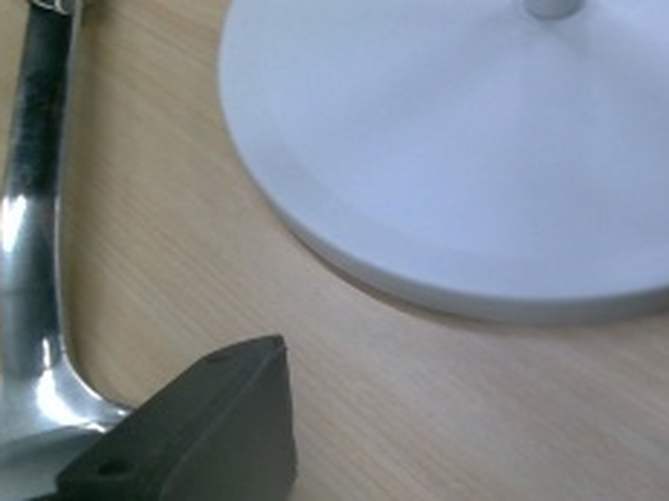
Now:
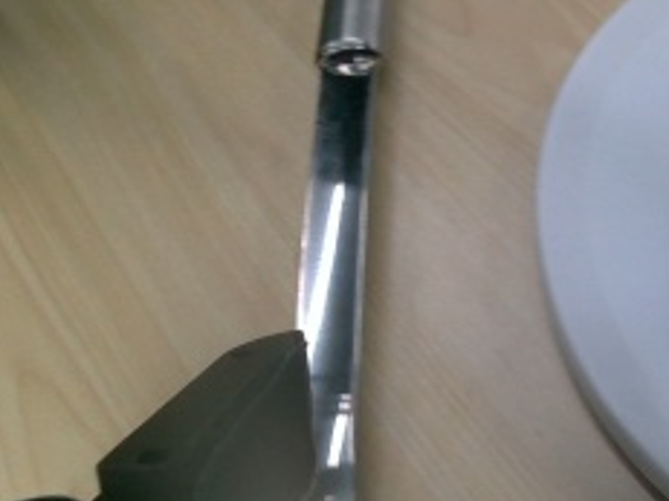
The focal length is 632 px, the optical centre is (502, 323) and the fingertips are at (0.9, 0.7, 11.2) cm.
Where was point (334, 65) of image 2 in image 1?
[43, 1]
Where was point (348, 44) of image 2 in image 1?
out of view
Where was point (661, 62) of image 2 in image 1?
out of view
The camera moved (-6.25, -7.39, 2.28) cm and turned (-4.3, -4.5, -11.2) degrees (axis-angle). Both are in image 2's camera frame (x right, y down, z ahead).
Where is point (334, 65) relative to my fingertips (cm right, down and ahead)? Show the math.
Match in image 1: (43, 1)
Lens distortion: small
Corrected for the turn = (43, 1) rotated by (4.3, 4.5, 11.2) degrees = (170, -123)
Shift in y = -123 − 65 = -188 px
Pixels from centre = -123 − 323 = -446 px
Depth = (focal length × move down − pixels from centre × move ahead) / shift = (632 × (-7.39) − (-446) × 2.28) / (-188) = (-4670.48 − (-1016.88)) / (-188) = -3653.6 / (-188) = 19.4 cm
Right of the camera = (x − centre x) × depth / focal length = (334 − 502) × 19.4 / 632 = -5.2 cm
Down from the camera = (y − centre y) × depth / focal length = (65 − 323) × 19.4 / 632 = -7.9 cm
Offset = (right, down, depth) − fingertips = (-5.2, -7.9, 19.4) − (0.9, 0.7, 11.2) = (-6.1, -8.6, 8.2) cm
If I closed now, would that point be between the fingertips? no
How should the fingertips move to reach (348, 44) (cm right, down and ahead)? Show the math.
Match in image 1: out of view, so can't triangulate
Estimated depth ≈ 18.9 cm
Right of the camera = (x − centre x) × depth / focal length = (348 − 502) × 18.9 / 632 = -4.6 cm
Down from the camera = (y − centre y) × depth / focal length = (44 − 323) × 18.9 / 632 = -8.3 cm
Offset = (right, down, depth) − fingertips = (-4.6, -8.3, 18.9) − (0.9, 0.7, 11.2) = (-5.5, -9.0, 7.7) cm
If I closed now, would that point be between the fingertips? no
